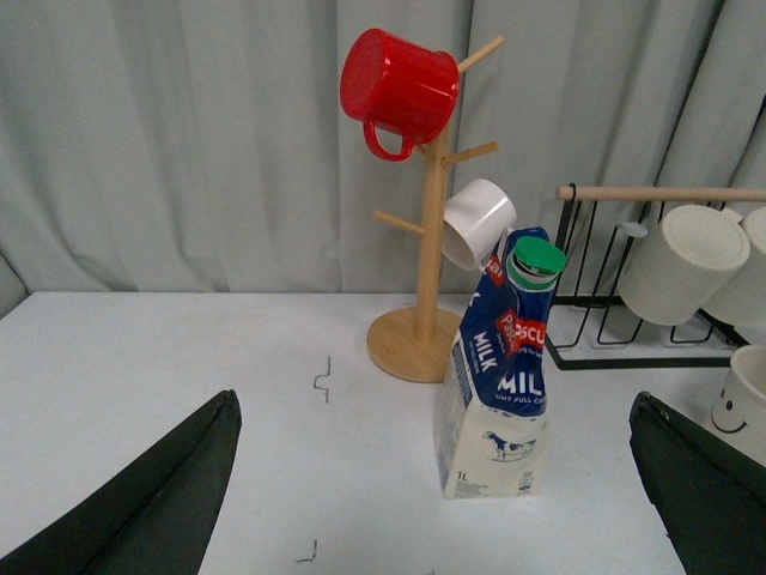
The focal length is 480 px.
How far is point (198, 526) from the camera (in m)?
0.083
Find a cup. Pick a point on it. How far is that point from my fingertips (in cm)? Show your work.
Where the fingertips would meet: at (424, 395), depth ≈ 10.2 cm
Cup: at (400, 86), depth ≈ 34.4 cm
Ahead = object depth − fingertip depth = 34.4 − 10.2 = 24.2 cm
Right of the fingertips ≈ 0.4 cm
Down from the fingertips ≈ -17.1 cm
Straight-line distance = √(ahead² + right² + down²) = √(24.2² + 0.4² + (-17.1)²) = 29.6 cm
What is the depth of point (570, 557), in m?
0.332
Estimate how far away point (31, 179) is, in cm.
51.5
